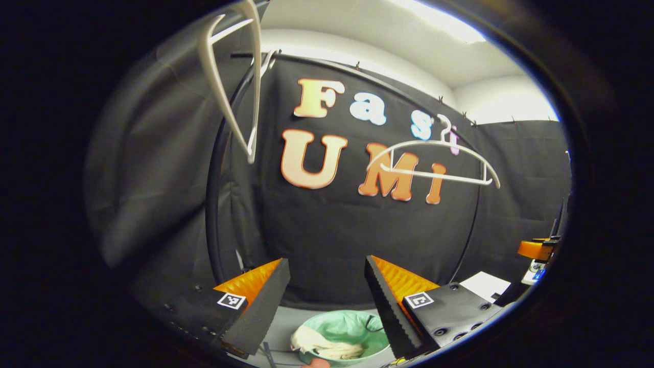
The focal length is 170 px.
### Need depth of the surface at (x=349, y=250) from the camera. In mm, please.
869 mm

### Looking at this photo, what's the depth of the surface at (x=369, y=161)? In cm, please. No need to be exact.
86 cm

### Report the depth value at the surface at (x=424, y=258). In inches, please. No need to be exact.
37 in

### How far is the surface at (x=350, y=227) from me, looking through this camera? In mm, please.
862 mm

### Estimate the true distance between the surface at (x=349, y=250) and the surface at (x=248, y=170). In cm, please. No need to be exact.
74 cm

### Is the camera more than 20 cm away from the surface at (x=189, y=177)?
yes

